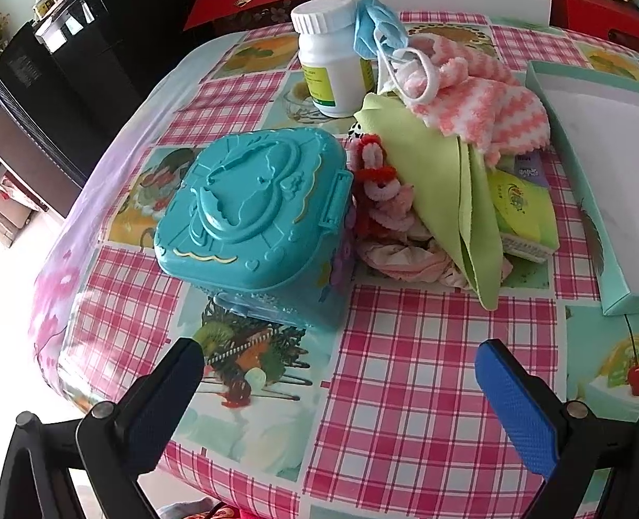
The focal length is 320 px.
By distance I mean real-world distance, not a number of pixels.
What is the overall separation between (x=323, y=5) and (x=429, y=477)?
306 millimetres

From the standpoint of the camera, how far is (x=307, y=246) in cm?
11.0

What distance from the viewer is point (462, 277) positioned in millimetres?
156

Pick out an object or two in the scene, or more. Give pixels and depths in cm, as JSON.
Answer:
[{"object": "blue face mask", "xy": [378, 29], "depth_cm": 15.7}, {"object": "crumpled pale fabric", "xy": [402, 258], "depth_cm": 15.8}, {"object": "pink-striped fluffy cloth", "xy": [474, 110], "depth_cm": 14.3}, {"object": "white bottle", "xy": [331, 63], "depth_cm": 21.2}, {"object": "bench", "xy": [418, 361], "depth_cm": 15.5}, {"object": "green cloth", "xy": [437, 182], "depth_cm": 14.4}]

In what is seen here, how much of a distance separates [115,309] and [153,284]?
0.149 ft

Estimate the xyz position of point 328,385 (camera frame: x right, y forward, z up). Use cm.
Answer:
(0.4, 16.0, -6.6)

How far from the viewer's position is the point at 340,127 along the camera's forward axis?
10.07 inches

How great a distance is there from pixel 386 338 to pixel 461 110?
129 millimetres

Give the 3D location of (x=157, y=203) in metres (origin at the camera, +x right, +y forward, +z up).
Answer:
(-0.147, 0.262, 0.049)

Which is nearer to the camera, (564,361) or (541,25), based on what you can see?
(564,361)

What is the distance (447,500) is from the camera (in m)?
0.110

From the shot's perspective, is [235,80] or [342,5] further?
[235,80]

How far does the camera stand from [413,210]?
15.3 cm

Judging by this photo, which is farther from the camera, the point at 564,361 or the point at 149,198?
the point at 149,198

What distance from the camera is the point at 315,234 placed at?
11.2 centimetres

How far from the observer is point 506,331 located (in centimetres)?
14.7

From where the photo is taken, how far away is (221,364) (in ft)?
0.595

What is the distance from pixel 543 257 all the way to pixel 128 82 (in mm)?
833
